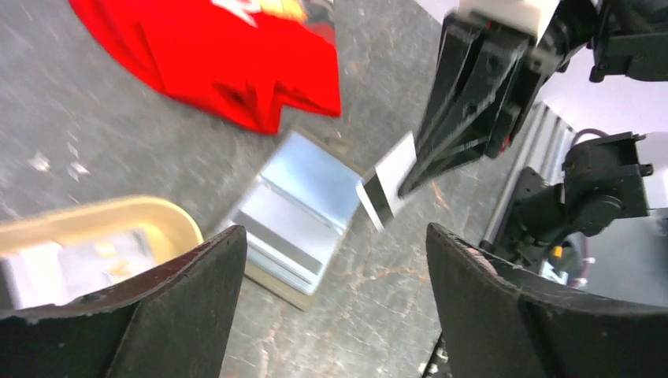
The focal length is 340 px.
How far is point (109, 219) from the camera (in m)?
0.237
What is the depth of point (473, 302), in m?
0.097
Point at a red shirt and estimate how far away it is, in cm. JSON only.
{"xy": [154, 37], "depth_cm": 29.9}
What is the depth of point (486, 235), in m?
0.420
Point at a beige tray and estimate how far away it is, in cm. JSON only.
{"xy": [72, 226], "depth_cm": 22.5}
